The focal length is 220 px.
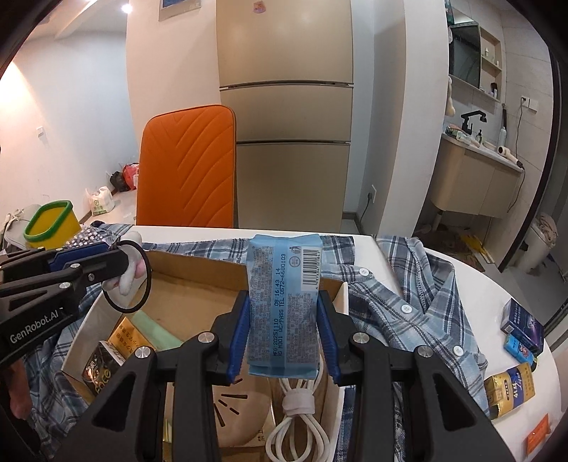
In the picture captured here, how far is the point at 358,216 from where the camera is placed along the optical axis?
4.900 ft

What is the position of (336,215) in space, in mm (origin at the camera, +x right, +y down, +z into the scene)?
(251, -114, 1015)

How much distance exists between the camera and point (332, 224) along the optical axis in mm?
1049

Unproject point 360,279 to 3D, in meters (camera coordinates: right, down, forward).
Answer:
(0.090, 0.046, 0.243)

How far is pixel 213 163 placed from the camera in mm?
436

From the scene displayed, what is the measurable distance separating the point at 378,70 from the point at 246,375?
4.590 ft

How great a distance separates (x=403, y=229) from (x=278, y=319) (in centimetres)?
122.0

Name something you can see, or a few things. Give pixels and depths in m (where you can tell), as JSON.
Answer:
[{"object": "open cardboard box", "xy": [198, 281], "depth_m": 0.229}, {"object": "coiled white cable", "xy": [299, 419]}]

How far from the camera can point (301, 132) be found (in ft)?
2.558

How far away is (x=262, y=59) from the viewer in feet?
1.960

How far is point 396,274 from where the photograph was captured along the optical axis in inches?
9.50

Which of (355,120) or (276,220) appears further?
(355,120)

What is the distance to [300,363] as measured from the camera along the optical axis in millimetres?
109

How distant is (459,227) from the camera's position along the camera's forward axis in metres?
1.516

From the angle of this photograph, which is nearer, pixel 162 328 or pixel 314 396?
pixel 314 396

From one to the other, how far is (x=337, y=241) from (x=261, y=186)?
712 millimetres

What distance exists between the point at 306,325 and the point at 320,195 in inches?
35.02

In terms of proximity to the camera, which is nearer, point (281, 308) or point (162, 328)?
point (281, 308)
